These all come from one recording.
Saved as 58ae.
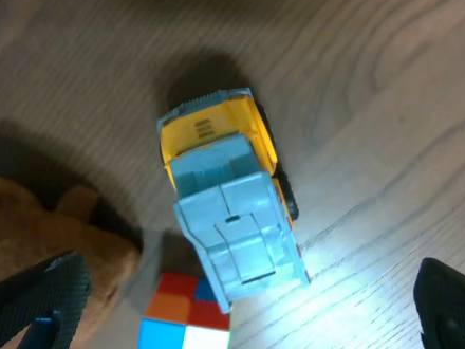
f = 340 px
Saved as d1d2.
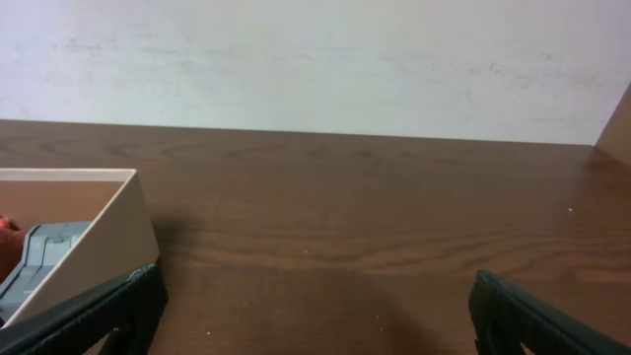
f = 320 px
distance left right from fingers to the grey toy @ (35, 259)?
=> 19.9 cm left
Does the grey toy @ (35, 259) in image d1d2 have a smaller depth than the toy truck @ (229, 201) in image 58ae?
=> no
